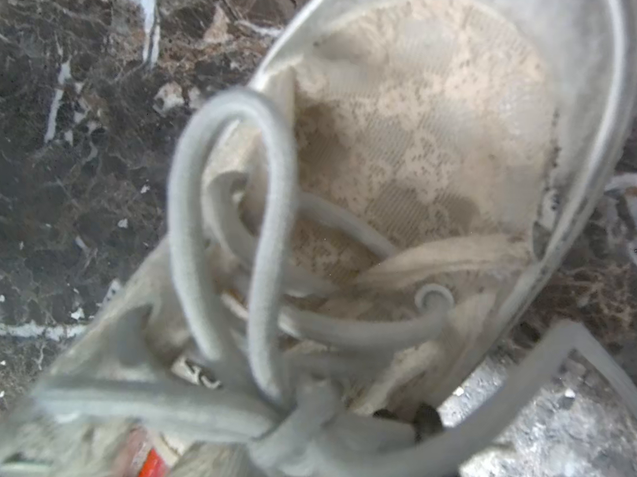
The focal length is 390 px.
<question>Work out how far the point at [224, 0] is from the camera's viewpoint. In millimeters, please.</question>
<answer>167</answer>
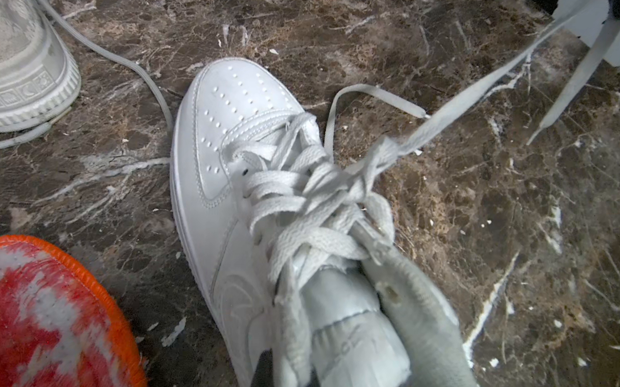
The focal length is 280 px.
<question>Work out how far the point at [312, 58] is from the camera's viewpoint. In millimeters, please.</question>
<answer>275</answer>
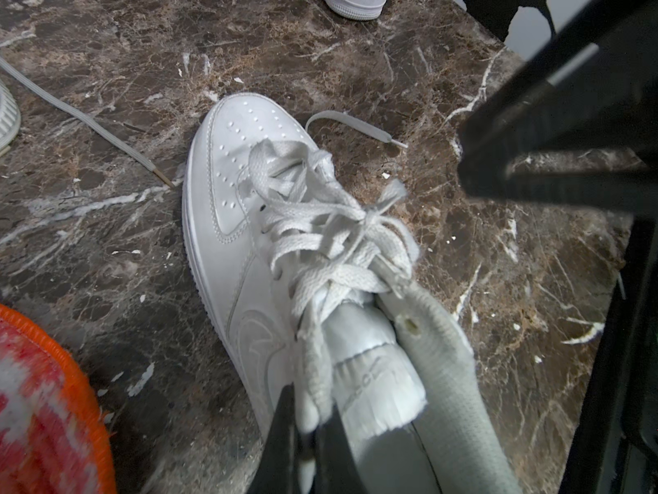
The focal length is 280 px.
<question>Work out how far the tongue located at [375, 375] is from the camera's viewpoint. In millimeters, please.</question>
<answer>100</answer>
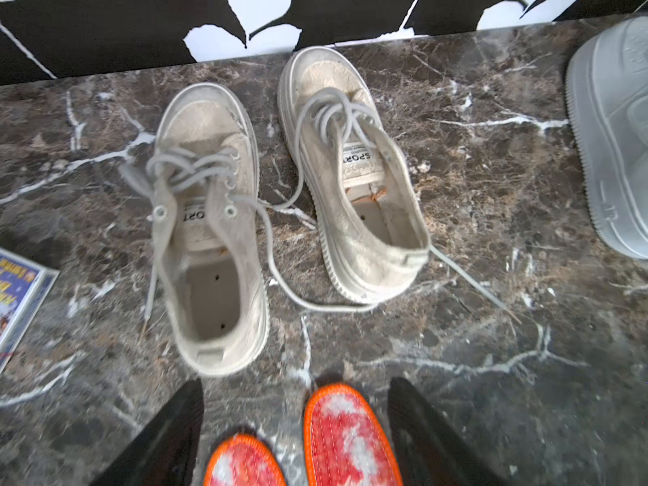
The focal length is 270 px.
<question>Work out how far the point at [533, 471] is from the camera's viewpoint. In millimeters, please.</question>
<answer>270</answer>
